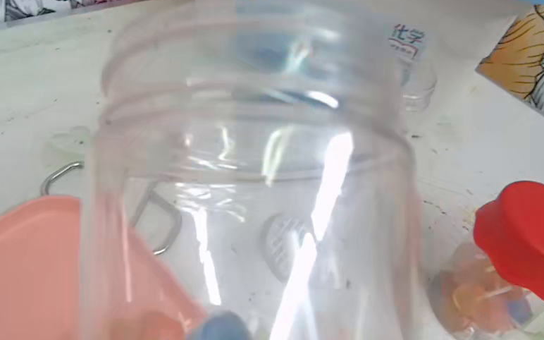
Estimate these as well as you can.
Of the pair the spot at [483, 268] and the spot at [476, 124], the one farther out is the spot at [476, 124].
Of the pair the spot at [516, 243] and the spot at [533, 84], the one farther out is the spot at [533, 84].
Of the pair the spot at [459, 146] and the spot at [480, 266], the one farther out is the spot at [459, 146].
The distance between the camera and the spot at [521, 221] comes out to 296 mm.
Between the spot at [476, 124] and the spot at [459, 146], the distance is 56 mm.
